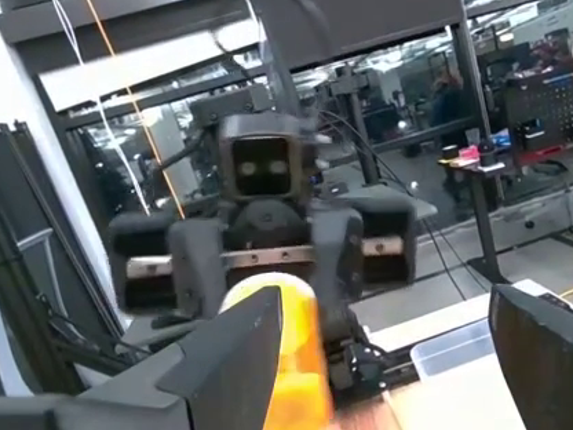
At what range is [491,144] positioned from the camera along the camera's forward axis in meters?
2.434

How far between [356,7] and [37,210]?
8.476 ft

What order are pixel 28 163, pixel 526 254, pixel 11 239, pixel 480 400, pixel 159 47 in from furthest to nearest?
pixel 159 47, pixel 28 163, pixel 526 254, pixel 11 239, pixel 480 400

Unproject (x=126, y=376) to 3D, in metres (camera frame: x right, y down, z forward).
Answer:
(-0.023, 0.023, 0.067)

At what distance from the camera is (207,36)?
10.979 ft

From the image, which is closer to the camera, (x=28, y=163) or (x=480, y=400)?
(x=480, y=400)

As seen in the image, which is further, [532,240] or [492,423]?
[532,240]

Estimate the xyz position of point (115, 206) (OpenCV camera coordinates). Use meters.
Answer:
(-1.318, -0.067, 3.692)

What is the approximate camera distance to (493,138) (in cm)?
250.3

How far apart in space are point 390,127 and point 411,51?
614 mm

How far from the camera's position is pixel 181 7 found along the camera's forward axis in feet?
10.629

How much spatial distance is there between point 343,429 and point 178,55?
325.7 cm

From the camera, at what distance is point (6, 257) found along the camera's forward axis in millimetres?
587

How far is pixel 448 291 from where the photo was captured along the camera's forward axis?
2719 millimetres

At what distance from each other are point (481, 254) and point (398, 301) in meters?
0.757

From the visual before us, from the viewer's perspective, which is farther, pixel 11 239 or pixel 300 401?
pixel 11 239

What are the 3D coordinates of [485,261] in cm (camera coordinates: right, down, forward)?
(126.2, 29.2, 267.7)

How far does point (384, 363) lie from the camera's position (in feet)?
2.210

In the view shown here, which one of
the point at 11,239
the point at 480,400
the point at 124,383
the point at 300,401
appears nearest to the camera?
the point at 124,383

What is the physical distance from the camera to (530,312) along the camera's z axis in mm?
80

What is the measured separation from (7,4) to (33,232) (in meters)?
1.477

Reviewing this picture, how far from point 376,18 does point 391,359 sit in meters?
3.180

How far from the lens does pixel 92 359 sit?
0.612m
